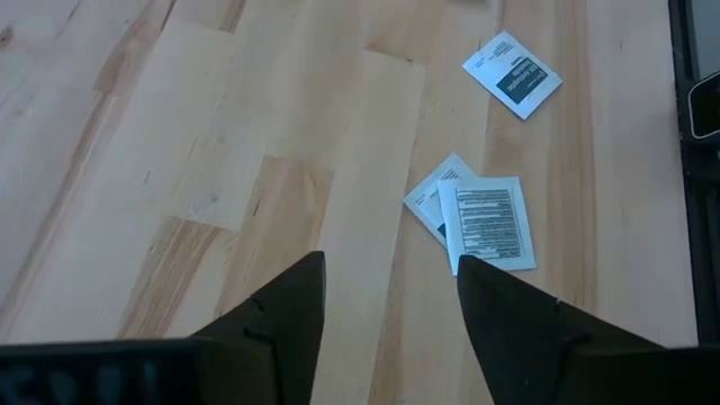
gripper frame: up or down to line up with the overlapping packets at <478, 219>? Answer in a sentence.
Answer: Shift down.
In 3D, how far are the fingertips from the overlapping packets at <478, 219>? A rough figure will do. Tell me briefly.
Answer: About 12 centimetres from the overlapping packets at <478, 219>.
